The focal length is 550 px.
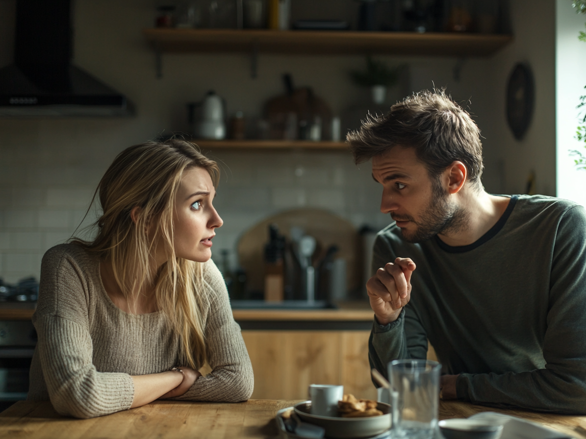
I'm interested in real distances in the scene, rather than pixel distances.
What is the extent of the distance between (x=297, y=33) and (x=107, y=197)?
1755 mm

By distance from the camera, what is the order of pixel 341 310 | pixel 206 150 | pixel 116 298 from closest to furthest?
pixel 116 298 < pixel 341 310 < pixel 206 150

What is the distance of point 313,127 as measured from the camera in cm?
303

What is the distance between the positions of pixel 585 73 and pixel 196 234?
6.11ft

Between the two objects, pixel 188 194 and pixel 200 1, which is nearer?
pixel 188 194

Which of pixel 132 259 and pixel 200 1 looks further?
pixel 200 1

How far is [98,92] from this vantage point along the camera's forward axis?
2.72 m

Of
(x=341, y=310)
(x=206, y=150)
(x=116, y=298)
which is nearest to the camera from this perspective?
(x=116, y=298)

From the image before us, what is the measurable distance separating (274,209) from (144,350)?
1.87 meters

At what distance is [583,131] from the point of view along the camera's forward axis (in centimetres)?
230

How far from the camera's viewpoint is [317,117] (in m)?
3.05

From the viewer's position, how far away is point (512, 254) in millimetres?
1453

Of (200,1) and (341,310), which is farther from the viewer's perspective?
(200,1)

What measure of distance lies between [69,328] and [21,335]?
1463 millimetres

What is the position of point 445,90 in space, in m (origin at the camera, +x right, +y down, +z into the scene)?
(0.86, -0.73, 3.13)

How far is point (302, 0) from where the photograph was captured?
3.19 metres

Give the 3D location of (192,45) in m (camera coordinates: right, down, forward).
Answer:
(-0.55, -0.96, 3.06)

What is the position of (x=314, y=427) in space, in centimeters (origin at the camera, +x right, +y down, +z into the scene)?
(4, 36, 95)

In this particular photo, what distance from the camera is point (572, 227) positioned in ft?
4.46

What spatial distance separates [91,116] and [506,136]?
2264 millimetres

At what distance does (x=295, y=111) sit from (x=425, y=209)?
1811 millimetres

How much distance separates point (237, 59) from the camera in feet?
10.5

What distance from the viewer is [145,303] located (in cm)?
143
